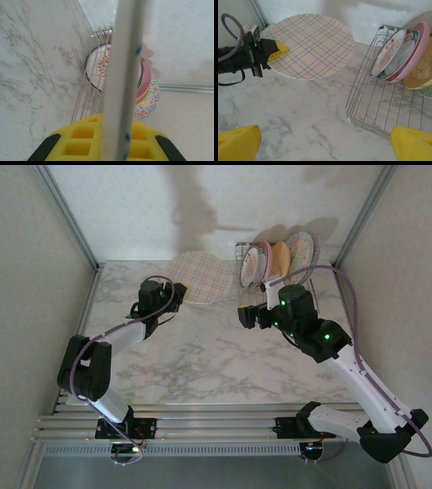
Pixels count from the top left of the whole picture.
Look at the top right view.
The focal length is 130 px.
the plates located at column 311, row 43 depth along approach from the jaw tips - 31 cm
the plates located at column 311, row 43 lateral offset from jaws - left 4 cm
